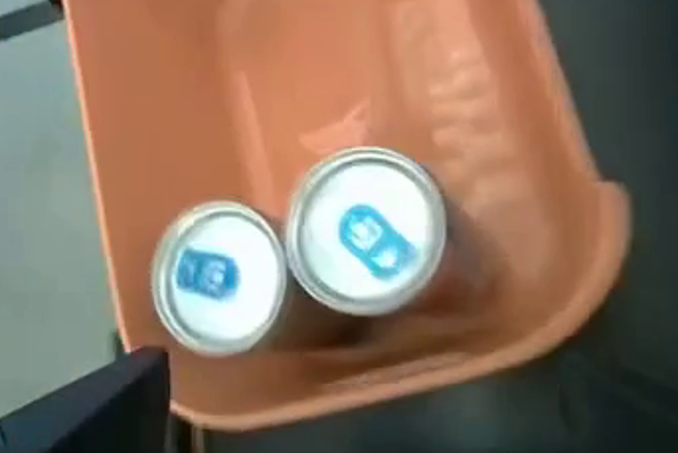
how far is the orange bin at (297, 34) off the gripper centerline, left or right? left: 1.9 centimetres
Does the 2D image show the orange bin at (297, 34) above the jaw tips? yes
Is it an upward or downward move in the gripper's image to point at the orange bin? up
